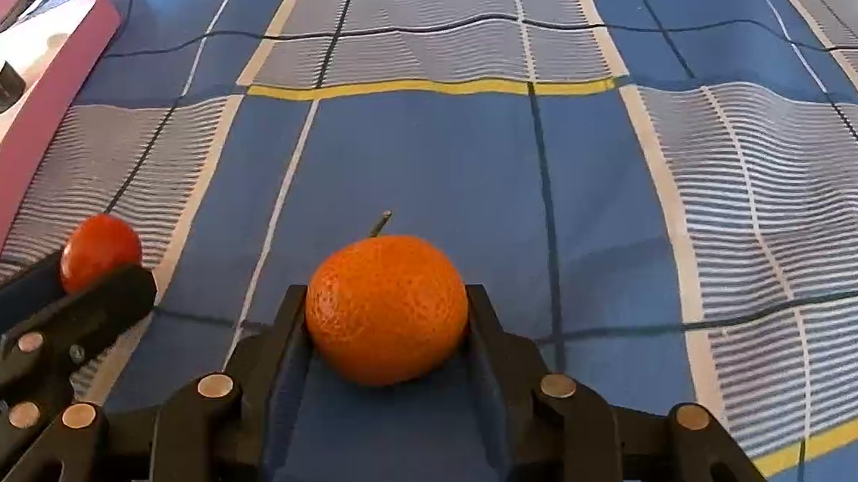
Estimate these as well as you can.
Give your best guess for how wide the orange @ 388,312 is. Give it in centimetres.
=> 3.6 centimeters
please estimate depth for the orange @ 388,312
Give it in centimetres.
=> 9.4 centimeters
Give an estimate of the distance between the blue bedspread @ 707,165 and the orange @ 388,312. Give it in centimetres.
=> 12.9 centimeters
